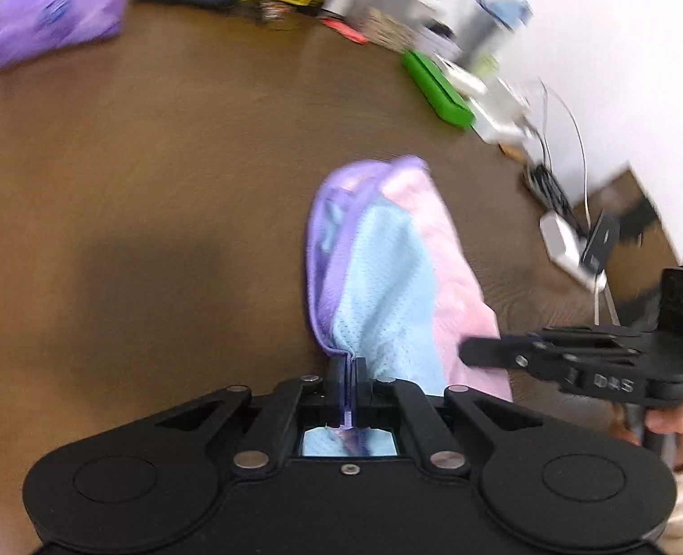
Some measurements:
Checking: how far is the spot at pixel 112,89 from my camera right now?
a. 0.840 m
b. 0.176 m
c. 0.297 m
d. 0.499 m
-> b. 0.176 m
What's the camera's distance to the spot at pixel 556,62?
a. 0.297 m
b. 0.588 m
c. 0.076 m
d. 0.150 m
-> b. 0.588 m
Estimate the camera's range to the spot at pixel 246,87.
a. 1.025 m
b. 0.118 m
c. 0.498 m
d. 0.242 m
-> d. 0.242 m
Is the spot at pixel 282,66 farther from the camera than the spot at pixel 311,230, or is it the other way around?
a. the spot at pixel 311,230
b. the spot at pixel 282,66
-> b. the spot at pixel 282,66
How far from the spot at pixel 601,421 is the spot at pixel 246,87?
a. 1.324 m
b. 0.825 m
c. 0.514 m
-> c. 0.514 m
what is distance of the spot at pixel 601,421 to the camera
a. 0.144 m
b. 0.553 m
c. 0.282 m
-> c. 0.282 m
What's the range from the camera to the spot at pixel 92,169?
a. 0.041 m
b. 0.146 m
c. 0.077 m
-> b. 0.146 m
